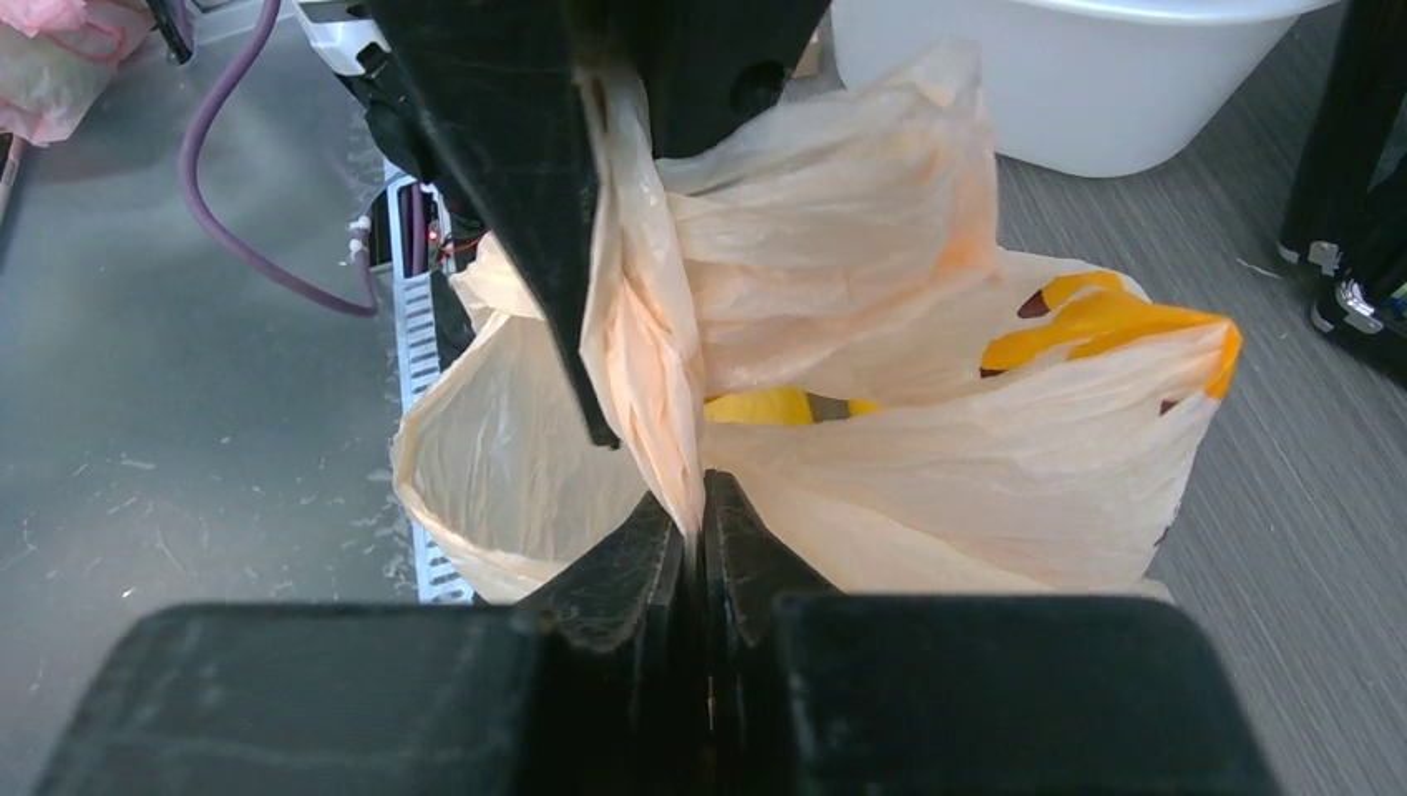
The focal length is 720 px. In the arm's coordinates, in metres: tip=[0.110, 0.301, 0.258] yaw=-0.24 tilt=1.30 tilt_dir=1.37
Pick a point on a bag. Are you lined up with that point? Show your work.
Bag: at (803, 272)
Where the gripper would land if lowered straight down: (768, 619)
Gap right in the picture ≈ 0.025 m
Gap up in the picture ≈ 0.016 m
Picture right, in the arm's axes = (cos(yaw), sin(yaw)) = (cos(-0.24), sin(-0.24)) = (0.971, -0.238)
Picture up, in the arm's axes = (-sin(yaw), cos(yaw)) = (0.238, 0.971)
Move = gap right × picture right + gap up × picture up = 0.025 × (0.971, -0.238) + 0.016 × (0.238, 0.971) = (0.028, 0.010) m
Target = tip + move = (0.110, 0.301) + (0.028, 0.010) = (0.138, 0.311) m
Distance to move = √(0.028² + 0.010²) = 0.030 m
Lined up (within 0.02 m)? 0.030 ≥ 0.02, so no
